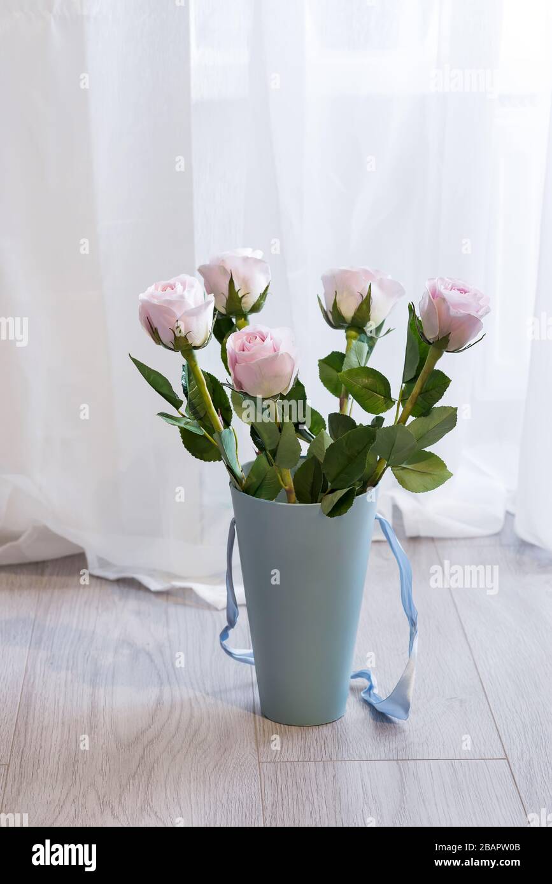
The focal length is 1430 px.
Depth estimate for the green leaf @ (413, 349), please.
109.1 centimetres
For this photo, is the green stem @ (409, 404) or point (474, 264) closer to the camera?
the green stem @ (409, 404)
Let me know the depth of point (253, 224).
131.8 centimetres
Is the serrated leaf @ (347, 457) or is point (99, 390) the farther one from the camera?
point (99, 390)
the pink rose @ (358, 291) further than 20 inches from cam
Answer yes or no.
yes
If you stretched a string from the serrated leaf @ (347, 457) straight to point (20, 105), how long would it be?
47.3 centimetres
